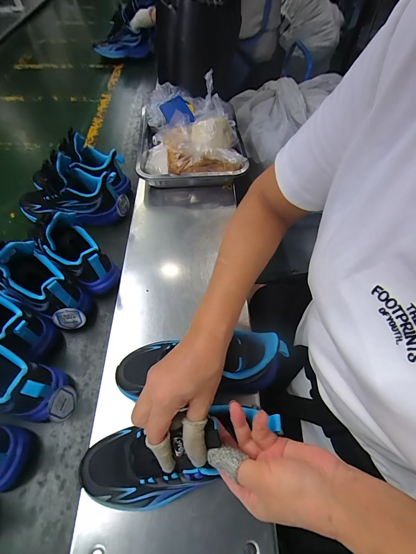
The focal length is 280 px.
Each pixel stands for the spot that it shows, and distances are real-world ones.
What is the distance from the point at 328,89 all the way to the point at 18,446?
160.4 cm

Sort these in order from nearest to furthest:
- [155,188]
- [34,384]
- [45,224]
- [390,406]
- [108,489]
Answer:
[390,406] → [108,489] → [34,384] → [45,224] → [155,188]

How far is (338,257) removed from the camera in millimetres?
236

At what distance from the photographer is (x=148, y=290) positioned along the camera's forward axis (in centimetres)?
50.9

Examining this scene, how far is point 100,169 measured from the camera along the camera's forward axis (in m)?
0.607

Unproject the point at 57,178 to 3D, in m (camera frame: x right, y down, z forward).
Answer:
(-0.286, -0.188, 0.528)

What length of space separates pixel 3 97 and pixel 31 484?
1114 millimetres

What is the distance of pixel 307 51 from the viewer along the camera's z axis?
5.545 feet

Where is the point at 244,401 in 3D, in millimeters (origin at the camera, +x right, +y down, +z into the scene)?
(56, 193, 427)

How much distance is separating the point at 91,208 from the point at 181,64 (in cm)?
70.8

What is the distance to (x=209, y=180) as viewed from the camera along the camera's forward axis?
65.1 centimetres

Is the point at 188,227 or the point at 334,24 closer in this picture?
the point at 188,227

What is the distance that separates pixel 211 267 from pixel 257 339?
215mm

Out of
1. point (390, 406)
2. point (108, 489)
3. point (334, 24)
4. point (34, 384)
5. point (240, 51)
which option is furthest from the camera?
point (334, 24)

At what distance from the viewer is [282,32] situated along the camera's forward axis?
157.0cm

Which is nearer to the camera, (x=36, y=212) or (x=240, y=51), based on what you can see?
(x=36, y=212)

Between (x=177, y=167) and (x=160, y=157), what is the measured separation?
0.071 meters

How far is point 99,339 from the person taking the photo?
1.571 feet

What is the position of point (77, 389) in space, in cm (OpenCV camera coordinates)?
(-20.5, 17.7, 43.5)

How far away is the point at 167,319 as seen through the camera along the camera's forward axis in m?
0.478

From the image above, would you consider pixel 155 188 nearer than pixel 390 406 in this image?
No

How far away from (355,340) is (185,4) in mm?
911

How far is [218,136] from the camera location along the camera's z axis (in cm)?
65.5
